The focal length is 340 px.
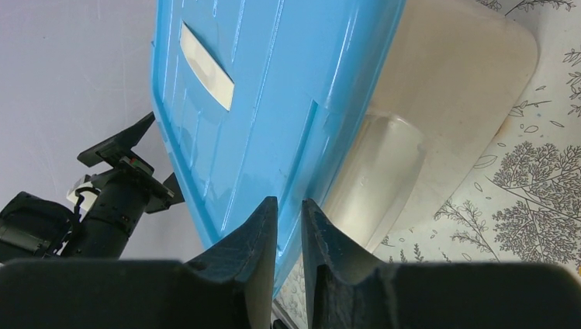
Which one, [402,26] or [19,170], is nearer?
[402,26]

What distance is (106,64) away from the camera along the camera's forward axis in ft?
1.705

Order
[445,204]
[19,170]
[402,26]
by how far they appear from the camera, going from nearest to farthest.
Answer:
[402,26] < [445,204] < [19,170]

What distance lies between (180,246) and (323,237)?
631 millimetres

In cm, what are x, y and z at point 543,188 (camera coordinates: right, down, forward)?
(17.2, 1.7, 22.6)

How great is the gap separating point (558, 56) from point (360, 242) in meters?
0.181

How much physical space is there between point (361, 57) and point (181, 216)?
0.597 metres

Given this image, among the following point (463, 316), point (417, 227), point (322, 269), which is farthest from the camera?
point (417, 227)

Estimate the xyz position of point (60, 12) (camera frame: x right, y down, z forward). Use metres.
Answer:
(-0.329, -0.218, 0.474)

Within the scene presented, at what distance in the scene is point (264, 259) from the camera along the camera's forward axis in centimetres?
8.9

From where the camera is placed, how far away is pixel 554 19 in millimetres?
217

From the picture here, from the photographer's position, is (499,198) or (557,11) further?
(499,198)

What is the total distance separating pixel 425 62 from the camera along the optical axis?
0.569 feet

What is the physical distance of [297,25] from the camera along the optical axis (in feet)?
0.478

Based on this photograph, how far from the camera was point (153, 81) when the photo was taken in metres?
0.399

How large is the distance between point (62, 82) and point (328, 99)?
520 mm

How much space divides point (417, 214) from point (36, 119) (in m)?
0.539

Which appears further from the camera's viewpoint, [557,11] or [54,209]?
[54,209]

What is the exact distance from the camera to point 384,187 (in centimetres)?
16.4

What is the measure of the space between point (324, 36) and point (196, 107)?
0.174m

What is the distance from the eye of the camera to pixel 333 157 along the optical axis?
0.468 feet

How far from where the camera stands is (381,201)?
16.7 cm

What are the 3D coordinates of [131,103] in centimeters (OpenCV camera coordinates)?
(-26.3, -10.1, 55.2)
